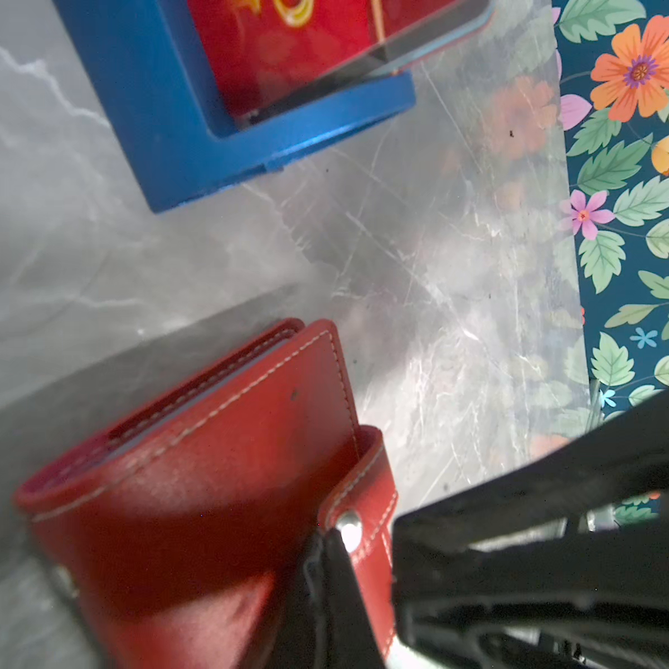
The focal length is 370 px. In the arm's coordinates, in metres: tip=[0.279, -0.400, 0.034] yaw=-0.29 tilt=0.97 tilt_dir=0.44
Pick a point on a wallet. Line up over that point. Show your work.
Wallet: pixel (190, 522)
Where the gripper would land: (333, 546)
Error right in the image ≈ -0.039 m
Error up in the image ≈ 0.015 m
Image right, in the arm's axes = (cos(yaw), sin(yaw)) = (cos(-0.29), sin(-0.29)) = (0.958, -0.286)
Image up, in the arm's axes = (-sin(yaw), cos(yaw)) = (0.286, 0.958)
Move = error right × image right + error up × image up = -0.039 × (0.958, -0.286) + 0.015 × (0.286, 0.958) = (-0.033, 0.026) m
Goal = tip + move = (0.279, -0.400) + (-0.033, 0.026) = (0.246, -0.374) m
Length of the move = √((-0.033)² + 0.026²) = 0.042 m
Lined up before the move (within 0.02 m)? 0.042 ≥ 0.02, so no
